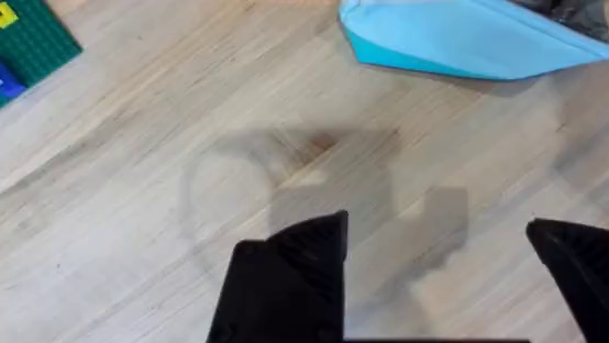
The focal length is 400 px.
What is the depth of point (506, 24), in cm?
33.0
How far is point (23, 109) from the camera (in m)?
0.352
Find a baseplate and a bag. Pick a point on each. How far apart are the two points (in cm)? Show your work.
Baseplate: at (32, 44), depth ~ 34.9 cm
Bag: at (473, 44), depth ~ 34.9 cm
Offset across the image ~ 38.4 cm
Depth offset = 34.9 - 34.9 = 0.0 cm
Distance = sqrt(offset across the image**2 + depth offset**2) = sqrt(38.4**2 + 0.0**2) = 38.4 cm
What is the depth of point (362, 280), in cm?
38.9
